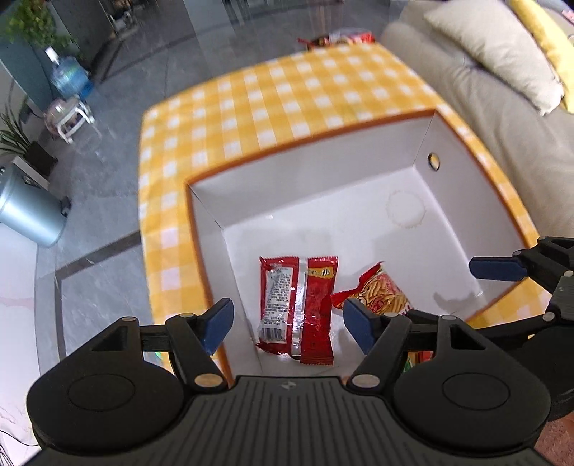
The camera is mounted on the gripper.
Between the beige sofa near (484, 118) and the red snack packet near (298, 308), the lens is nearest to the red snack packet.
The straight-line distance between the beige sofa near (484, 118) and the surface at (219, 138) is 0.57 metres.
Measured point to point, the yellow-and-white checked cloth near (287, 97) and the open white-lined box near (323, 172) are 0.22 metres apart.
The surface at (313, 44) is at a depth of 0.77 metres.
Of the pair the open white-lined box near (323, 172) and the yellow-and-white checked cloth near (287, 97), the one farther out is the yellow-and-white checked cloth.
